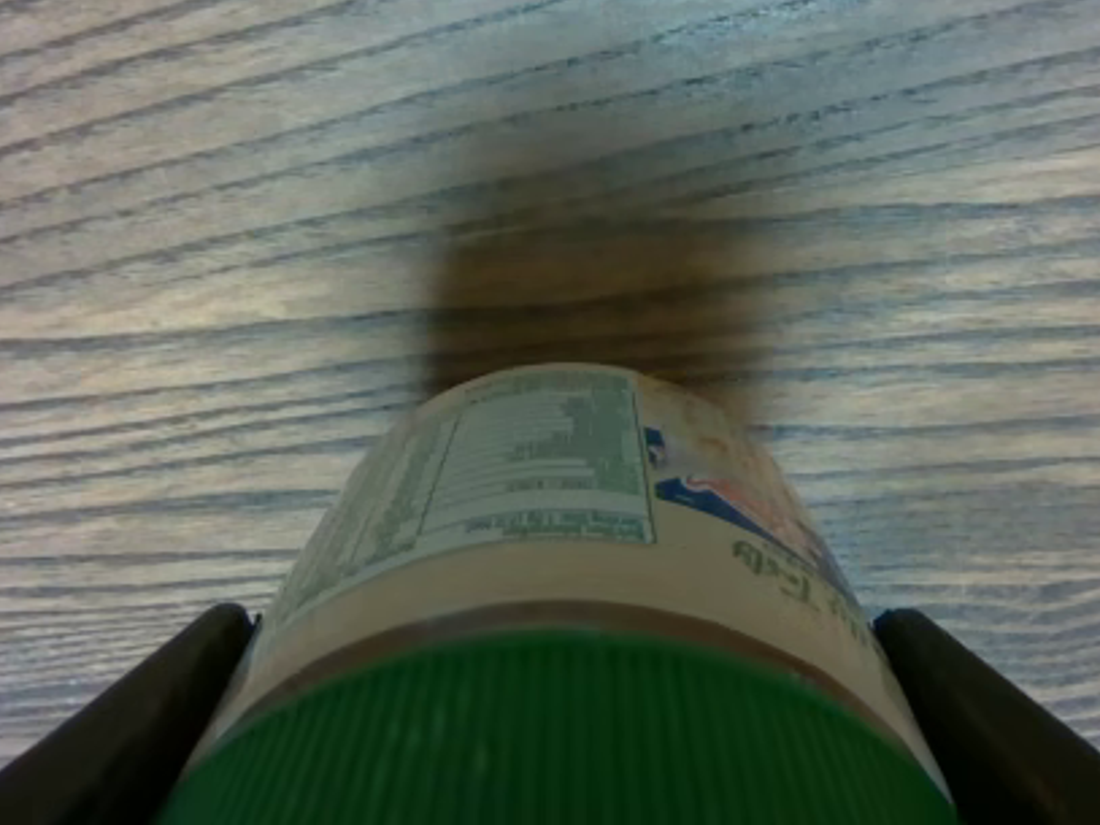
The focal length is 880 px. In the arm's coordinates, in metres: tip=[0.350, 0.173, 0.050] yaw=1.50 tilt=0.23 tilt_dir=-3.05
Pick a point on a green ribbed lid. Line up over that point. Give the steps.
Green ribbed lid: at (544, 745)
Where the gripper would land: (605, 470)
Offset right in the image ≈ -0.001 m
Offset up in the image ≈ 0.016 m (measured in the arm's xy plane; from this camera angle, the point appears below the landing spot)
Image right, in the arm's axes = (cos(yaw), sin(yaw)) = (cos(1.50), sin(1.50)) = (0.071, 0.997)
Image up, in the arm's axes = (-sin(yaw), cos(yaw)) = (-0.997, 0.071)
Move = offset right × image right + offset up × image up = -0.001 × (0.071, 0.997) + 0.016 × (-0.997, 0.071) = (-0.016, 0.000) m
Goal = tip + move = (0.350, 0.173) + (-0.016, 0.000) = (0.334, 0.173) m
Distance to move = √((-0.016)² + 0.000²) = 0.016 m
Lined up to begin with (within 0.02 m)? 0.016 < 0.02, so yes
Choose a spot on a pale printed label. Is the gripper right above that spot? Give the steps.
Pale printed label: at (533, 488)
Where the gripper would land: (605, 470)
Offset right in the image ≈ -0.005 m
Offset up in the image ≈ 0.023 m (measured in the arm's xy plane; from this camera angle, the point appears below the landing spot)
Image right, in the arm's axes = (cos(yaw), sin(yaw)) = (cos(1.50), sin(1.50)) = (0.071, 0.997)
Image up, in the arm's axes = (-sin(yaw), cos(yaw)) = (-0.997, 0.071)
Move = offset right × image right + offset up × image up = -0.005 × (0.071, 0.997) + 0.023 × (-0.997, 0.071) = (-0.023, -0.003) m
Goal = tip + move = (0.350, 0.173) + (-0.023, -0.003) = (0.327, 0.170) m
Distance to move = √((-0.023)² + (-0.003)²) = 0.023 m
Lined up (within 0.02 m)? 0.023 ≥ 0.02, so no
